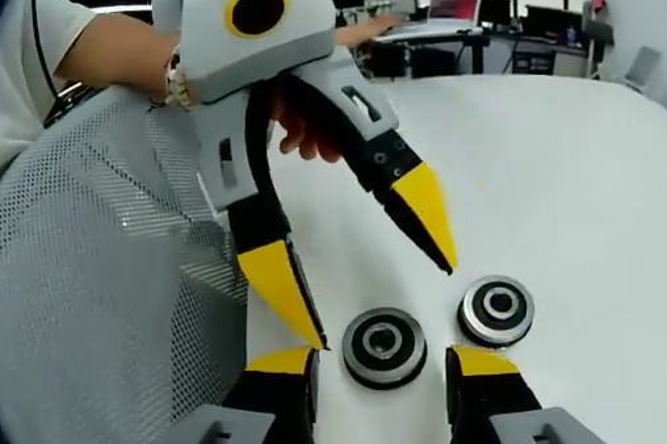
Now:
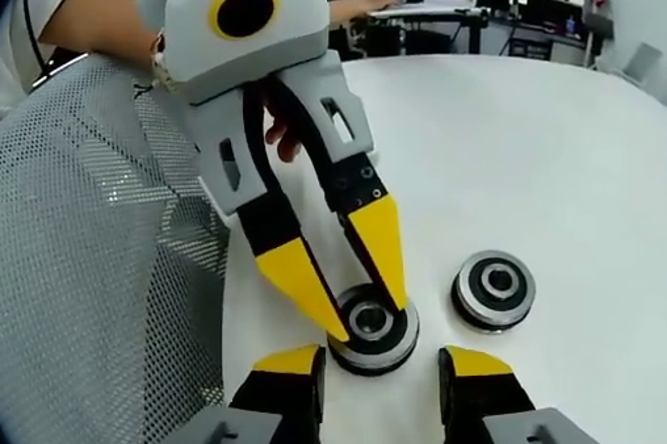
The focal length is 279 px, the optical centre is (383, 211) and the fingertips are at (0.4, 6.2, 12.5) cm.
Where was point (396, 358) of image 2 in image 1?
[406, 373]
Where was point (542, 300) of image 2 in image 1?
[542, 317]
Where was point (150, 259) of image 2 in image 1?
[171, 285]
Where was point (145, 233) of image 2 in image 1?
[162, 259]
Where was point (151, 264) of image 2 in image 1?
[172, 290]
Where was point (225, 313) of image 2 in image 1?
[248, 337]
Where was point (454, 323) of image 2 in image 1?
[460, 342]
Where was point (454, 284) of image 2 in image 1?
[459, 308]
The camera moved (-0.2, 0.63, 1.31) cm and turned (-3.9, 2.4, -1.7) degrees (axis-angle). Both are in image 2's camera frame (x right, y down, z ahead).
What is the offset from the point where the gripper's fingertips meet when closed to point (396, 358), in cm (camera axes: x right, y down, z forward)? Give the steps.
Same point in image 1: (406, 373)
Lens distortion: too large to triangulate
Estimated depth ≈ 10.5 cm
Right of the camera ≈ 0.6 cm
Down from the camera ≈ 6.1 cm
From the fingertips = (right, down, depth) − fingertips = (0.6, 6.1, 10.5) − (0.4, 6.2, 12.5) = (0.2, -0.1, -2.0) cm
Between the fingers? yes
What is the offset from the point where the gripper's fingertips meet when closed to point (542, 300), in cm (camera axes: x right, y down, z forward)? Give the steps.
Same point in image 1: (542, 317)
Lens distortion: too large to triangulate
Estimated depth ≈ 13.6 cm
Right of the camera ≈ 9.2 cm
Down from the camera ≈ 5.1 cm
From the fingertips = (right, down, depth) − fingertips = (9.2, 5.1, 13.6) − (0.4, 6.2, 12.5) = (8.8, -1.1, 1.1) cm
Between the fingers? no
